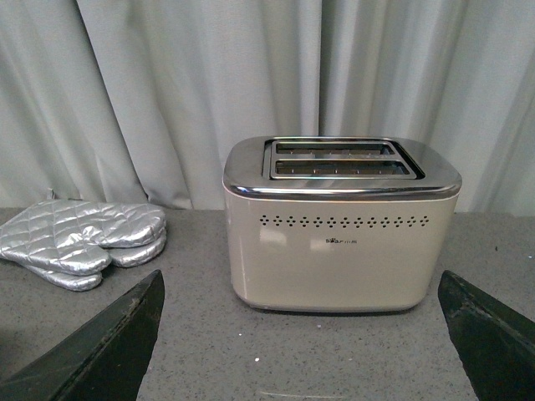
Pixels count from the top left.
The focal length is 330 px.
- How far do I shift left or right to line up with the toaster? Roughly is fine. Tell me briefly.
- Approximately 6 cm right.
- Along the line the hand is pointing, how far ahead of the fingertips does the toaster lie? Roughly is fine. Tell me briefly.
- Estimated 20 cm.
